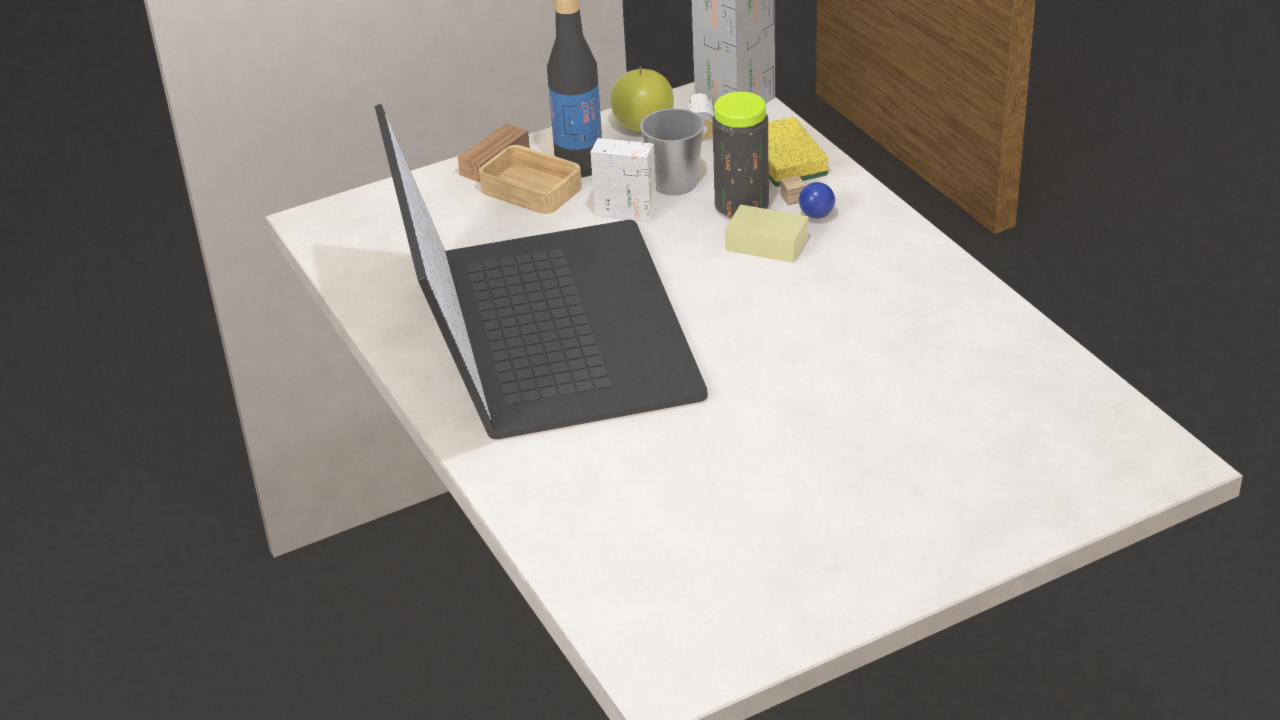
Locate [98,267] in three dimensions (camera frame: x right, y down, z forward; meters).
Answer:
(-1.065, -0.182, 3.750)

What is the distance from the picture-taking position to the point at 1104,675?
2787 millimetres

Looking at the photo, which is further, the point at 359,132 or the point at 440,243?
the point at 359,132

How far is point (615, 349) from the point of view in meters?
2.03

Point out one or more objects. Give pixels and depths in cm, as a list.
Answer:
- ball [817, 200]: 220.2 cm
- bottle [573, 89]: 225.1 cm

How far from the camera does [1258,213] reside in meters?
3.71

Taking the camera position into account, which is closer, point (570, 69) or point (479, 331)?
point (479, 331)

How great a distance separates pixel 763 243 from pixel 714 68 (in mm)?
329

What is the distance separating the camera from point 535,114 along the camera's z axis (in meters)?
2.85

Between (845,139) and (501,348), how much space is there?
208.9cm

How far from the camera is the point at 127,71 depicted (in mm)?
4378

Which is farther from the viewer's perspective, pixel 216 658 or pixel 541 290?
pixel 216 658

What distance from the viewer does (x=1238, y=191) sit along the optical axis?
12.376 feet

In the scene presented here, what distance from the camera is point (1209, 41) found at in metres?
4.25

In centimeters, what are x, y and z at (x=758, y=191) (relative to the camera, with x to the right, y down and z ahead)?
(13.8, -19.6, 221.3)

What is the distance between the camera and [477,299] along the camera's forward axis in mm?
2113

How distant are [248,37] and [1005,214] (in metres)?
1.67

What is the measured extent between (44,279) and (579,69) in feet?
6.08
